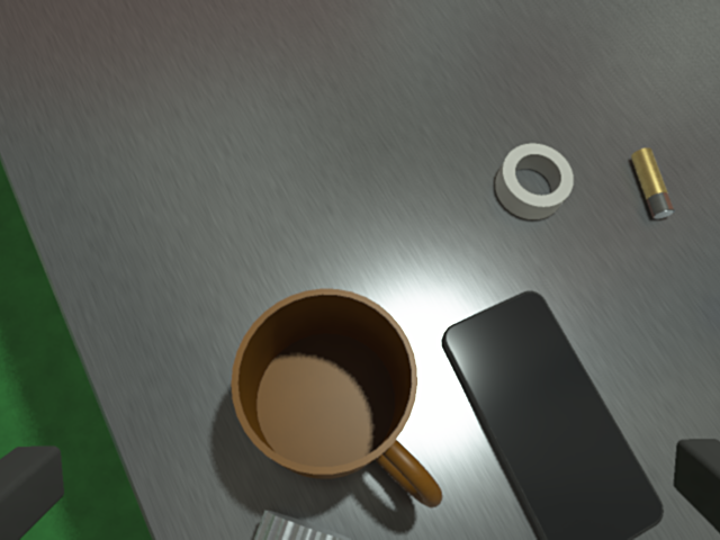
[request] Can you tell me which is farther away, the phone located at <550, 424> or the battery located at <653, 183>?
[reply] The battery.
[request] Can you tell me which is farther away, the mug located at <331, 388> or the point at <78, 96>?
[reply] The point at <78, 96>.
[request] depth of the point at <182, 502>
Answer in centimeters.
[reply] 31.5 centimeters.
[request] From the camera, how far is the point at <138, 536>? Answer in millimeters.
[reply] 1096 millimeters.
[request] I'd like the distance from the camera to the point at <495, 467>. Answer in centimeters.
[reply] 32.8 centimeters.
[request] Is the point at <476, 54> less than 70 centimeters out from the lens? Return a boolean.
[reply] True
